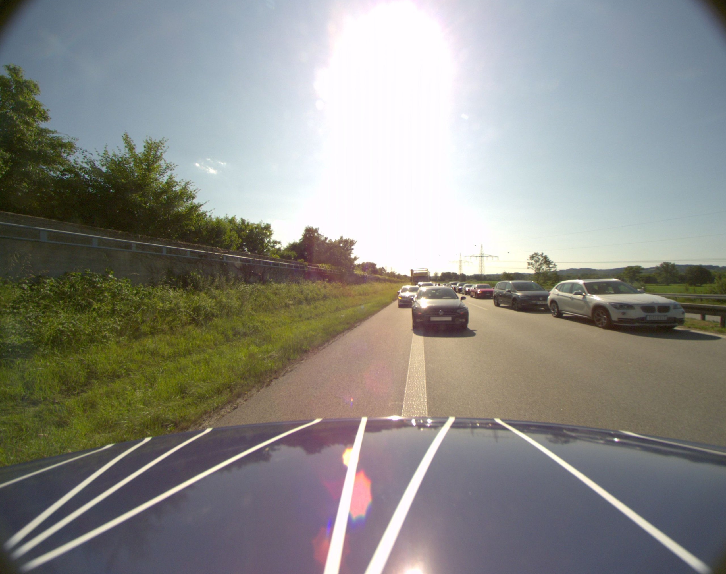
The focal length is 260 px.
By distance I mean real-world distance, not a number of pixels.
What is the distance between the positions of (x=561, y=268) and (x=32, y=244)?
238 feet

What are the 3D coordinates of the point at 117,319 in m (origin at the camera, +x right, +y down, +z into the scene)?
(-5.48, 0.72, 5.81)

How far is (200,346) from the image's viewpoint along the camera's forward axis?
21.3 ft

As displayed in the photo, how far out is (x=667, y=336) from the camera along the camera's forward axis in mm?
7158

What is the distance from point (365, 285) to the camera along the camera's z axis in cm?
3462

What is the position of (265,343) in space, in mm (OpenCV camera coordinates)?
(-2997, 1715, 7960)

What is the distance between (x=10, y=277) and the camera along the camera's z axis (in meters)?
4.97

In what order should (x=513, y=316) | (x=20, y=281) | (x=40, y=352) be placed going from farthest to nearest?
(x=513, y=316) → (x=20, y=281) → (x=40, y=352)

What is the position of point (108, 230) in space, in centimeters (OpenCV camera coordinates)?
(-802, -179, 823)

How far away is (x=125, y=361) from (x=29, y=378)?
1.22 metres

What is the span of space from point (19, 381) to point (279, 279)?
36.5 ft

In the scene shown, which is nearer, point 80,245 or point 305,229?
point 80,245

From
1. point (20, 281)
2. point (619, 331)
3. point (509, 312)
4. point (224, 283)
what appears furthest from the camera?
point (509, 312)

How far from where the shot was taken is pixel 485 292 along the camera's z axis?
24296 millimetres

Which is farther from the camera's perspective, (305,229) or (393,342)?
(305,229)

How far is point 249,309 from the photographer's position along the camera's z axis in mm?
9955

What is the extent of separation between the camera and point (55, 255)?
5.62 m

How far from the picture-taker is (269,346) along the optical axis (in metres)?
7.77

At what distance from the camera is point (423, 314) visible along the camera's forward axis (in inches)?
331

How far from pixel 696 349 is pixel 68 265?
14.3 m

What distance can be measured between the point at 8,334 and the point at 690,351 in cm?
1289

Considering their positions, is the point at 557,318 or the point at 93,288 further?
the point at 557,318

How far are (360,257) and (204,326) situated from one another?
24567 millimetres
